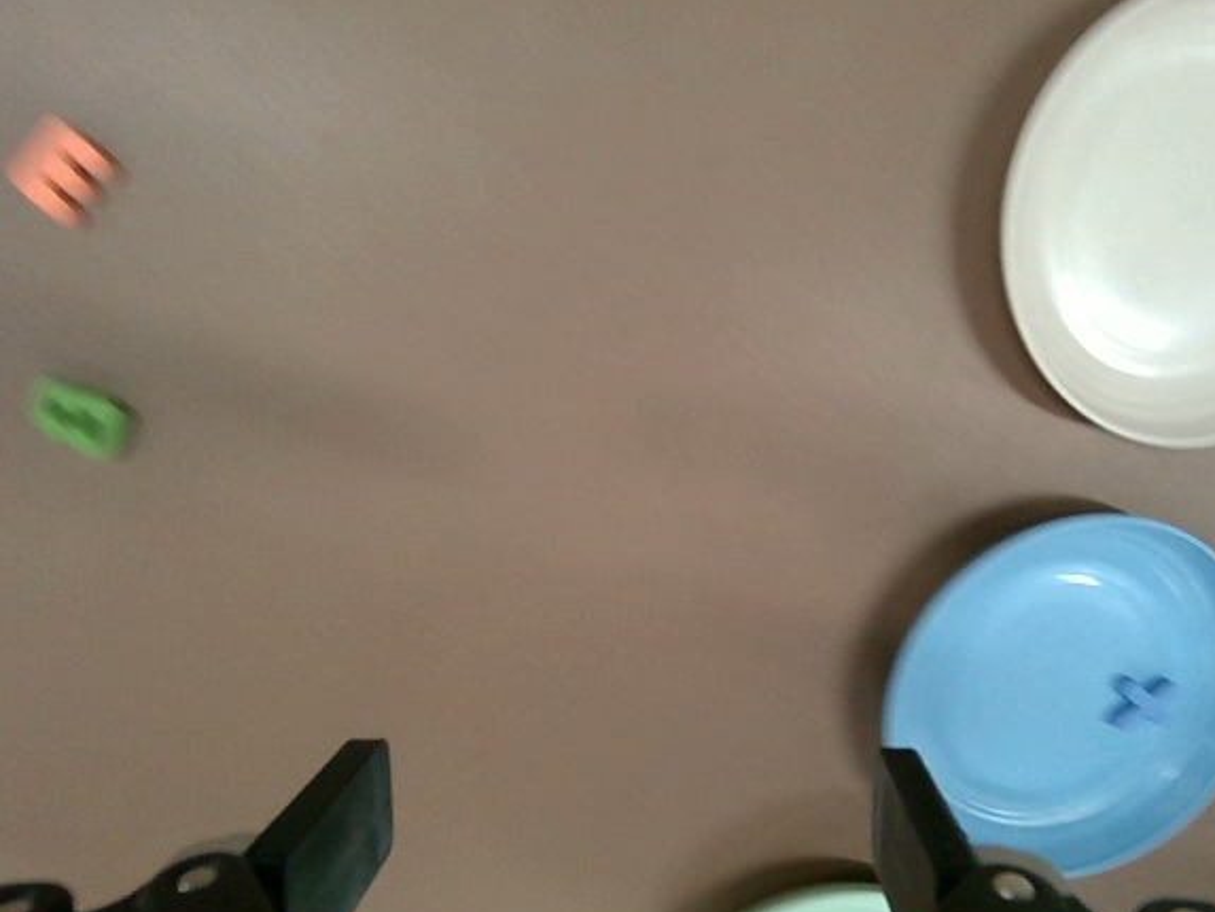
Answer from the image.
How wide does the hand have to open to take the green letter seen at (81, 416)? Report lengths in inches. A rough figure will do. 1 inch
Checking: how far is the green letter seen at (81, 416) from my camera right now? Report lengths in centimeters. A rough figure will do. 33 centimeters
